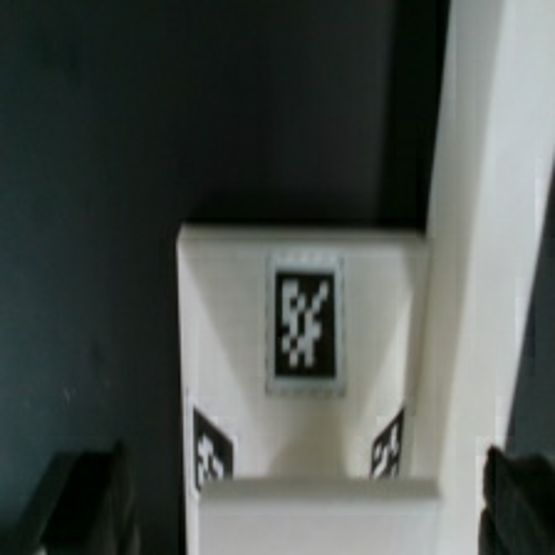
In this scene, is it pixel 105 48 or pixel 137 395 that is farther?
pixel 137 395

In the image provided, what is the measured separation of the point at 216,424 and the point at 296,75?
0.073 meters

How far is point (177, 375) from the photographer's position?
0.154m

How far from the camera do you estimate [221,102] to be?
133mm

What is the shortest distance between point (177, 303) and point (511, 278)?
114 millimetres

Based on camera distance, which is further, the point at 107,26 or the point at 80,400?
the point at 80,400

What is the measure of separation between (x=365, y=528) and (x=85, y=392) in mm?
113

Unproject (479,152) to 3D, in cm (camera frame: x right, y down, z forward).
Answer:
(5.7, -1.9, 11.2)

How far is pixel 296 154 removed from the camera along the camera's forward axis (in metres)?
0.138

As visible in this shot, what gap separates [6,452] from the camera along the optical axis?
15.7 centimetres

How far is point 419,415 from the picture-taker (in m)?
0.143

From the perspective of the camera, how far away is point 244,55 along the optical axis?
5.14 inches

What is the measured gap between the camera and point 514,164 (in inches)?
4.43

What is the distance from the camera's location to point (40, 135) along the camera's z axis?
0.436ft

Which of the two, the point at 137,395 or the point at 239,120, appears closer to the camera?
the point at 239,120

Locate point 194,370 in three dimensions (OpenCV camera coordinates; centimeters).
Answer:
(-3.0, 1.9, 13.6)

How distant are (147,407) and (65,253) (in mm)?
44

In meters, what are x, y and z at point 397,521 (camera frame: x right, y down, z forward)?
(0.028, 0.034, 0.096)

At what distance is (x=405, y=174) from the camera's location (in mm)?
142

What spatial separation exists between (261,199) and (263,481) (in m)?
0.063

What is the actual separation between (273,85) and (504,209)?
75 mm
